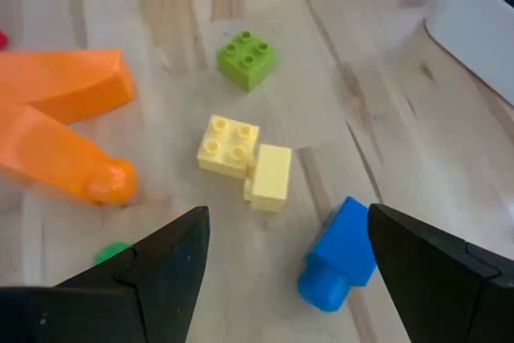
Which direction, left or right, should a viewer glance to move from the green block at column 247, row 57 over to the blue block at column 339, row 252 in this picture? Right.
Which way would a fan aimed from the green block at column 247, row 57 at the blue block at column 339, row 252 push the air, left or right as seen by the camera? Right.
